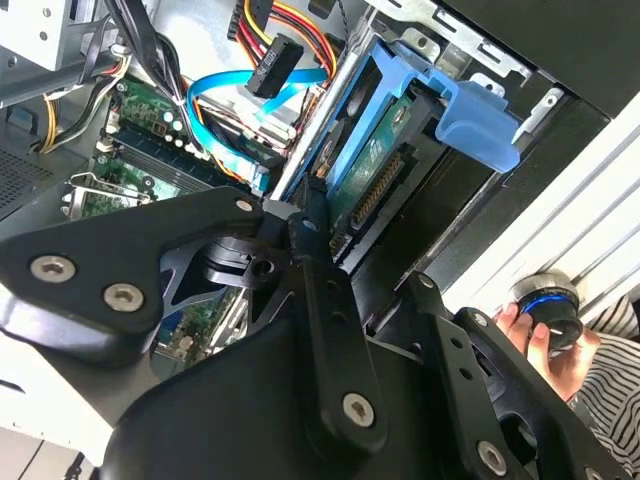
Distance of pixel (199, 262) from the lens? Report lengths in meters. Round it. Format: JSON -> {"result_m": 0.10}
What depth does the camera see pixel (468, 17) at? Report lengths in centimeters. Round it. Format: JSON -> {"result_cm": 14}
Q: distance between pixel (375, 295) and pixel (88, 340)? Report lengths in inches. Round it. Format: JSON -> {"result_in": 3}
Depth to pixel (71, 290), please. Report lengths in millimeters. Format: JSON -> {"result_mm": 63}
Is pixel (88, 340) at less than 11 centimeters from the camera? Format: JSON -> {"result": true}
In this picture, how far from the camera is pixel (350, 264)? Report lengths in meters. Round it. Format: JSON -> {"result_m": 0.13}
